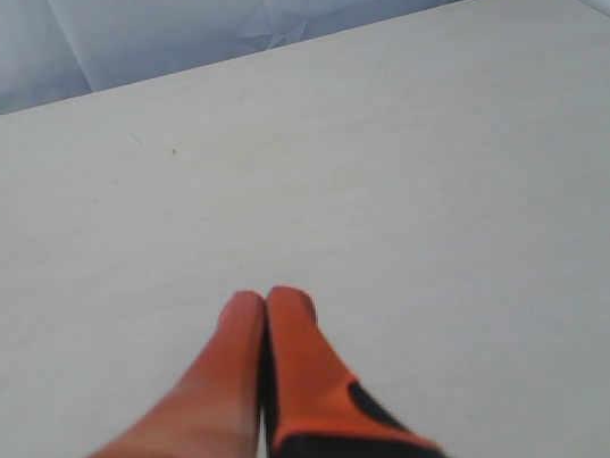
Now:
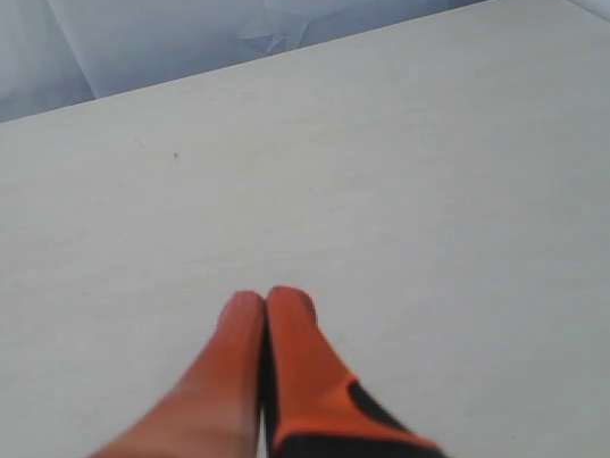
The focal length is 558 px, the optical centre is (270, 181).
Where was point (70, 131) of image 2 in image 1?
[69, 128]
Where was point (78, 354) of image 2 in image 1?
[76, 353]
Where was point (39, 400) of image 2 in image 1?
[37, 400]
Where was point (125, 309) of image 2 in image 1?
[123, 308]
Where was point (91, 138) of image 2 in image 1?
[89, 135]
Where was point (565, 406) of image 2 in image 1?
[564, 407]
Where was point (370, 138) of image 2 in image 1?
[370, 136]
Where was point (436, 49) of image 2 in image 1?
[436, 47]
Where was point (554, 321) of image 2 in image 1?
[554, 321]
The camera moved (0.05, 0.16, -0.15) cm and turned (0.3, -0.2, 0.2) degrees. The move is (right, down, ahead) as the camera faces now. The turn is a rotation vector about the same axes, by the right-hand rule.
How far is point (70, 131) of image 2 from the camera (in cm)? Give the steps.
Same point in image 1: (69, 128)
Lens distortion: small
Without the rotation = (69, 128) rotated by (-0.3, 0.2, -0.2) degrees = (71, 132)
Parallax in x = 71 - 70 = 1 px, too small to triangulate
Estimated depth ≈ 60.4 cm
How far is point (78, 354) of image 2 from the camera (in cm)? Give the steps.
Same point in image 1: (76, 353)
Lens distortion: small
Without the rotation = (76, 353) rotated by (-0.3, 0.2, -0.2) degrees = (78, 357)
Parallax in y = 357 - 354 = 3 px, too small to triangulate
Estimated depth ≈ 35.0 cm
